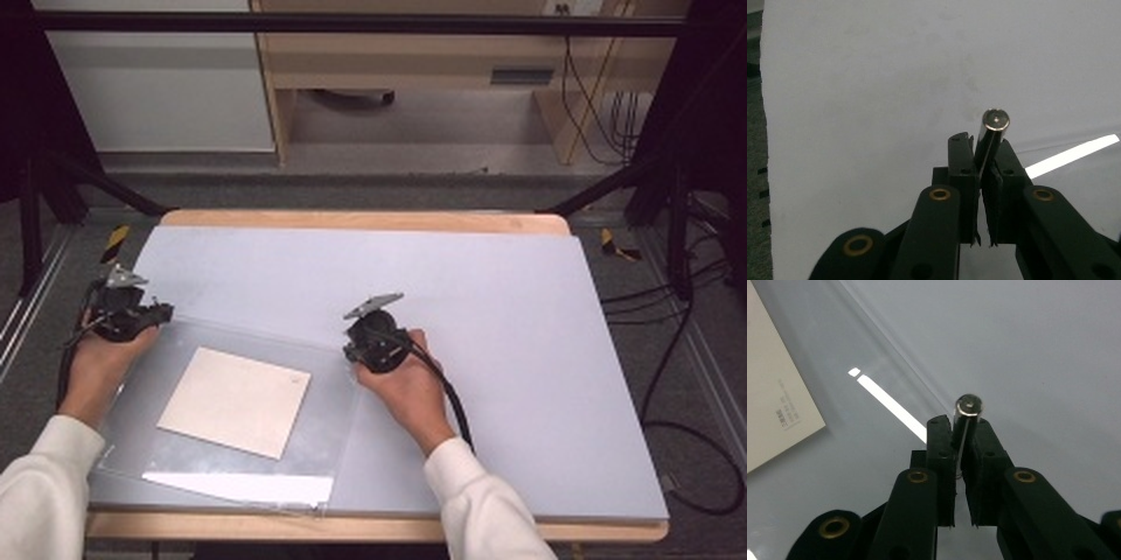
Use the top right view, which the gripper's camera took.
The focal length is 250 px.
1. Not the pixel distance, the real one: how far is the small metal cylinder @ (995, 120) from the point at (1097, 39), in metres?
0.158 metres
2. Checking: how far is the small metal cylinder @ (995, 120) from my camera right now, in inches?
2.9 inches
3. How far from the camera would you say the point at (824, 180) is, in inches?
5.6 inches
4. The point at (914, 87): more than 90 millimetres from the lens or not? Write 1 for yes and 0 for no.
1
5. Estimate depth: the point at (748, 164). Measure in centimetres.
89.9 centimetres
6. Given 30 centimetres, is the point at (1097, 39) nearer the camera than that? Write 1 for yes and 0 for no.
1
